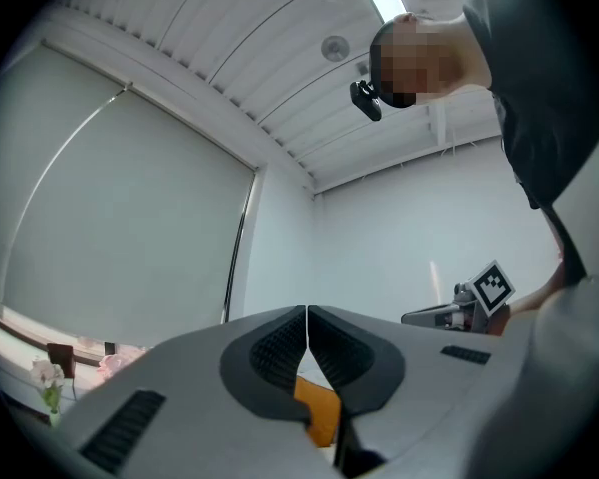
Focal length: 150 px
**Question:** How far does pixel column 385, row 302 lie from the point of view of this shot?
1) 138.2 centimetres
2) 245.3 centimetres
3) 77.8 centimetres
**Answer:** 1)

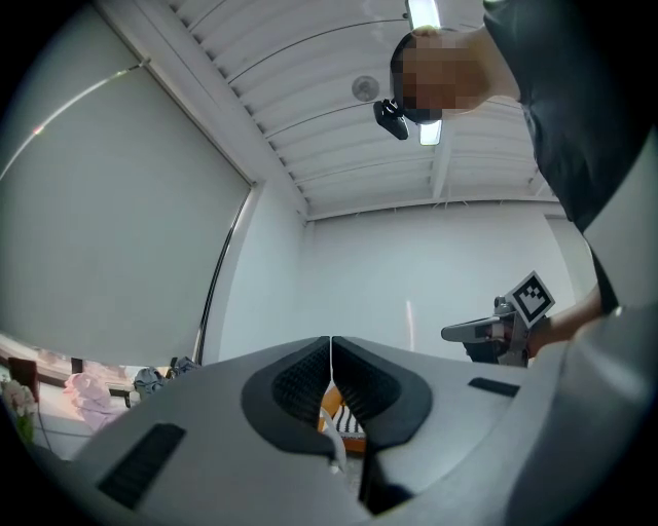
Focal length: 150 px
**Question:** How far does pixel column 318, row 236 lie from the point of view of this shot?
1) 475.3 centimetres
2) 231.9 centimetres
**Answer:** 2)

